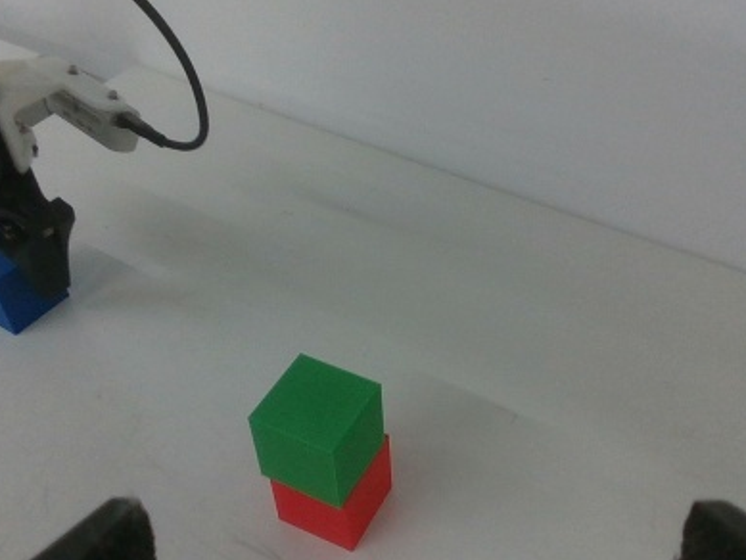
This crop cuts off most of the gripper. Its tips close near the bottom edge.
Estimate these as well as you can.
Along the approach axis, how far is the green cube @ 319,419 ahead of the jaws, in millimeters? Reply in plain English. Ignoring sideways offset, the green cube @ 319,419 is ahead of the fingertips along the approach axis by 297 millimeters.
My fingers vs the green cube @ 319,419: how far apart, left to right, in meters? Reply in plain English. I need to move sideways to line up with the green cube @ 319,419, and the move is 0.035 meters to the left.
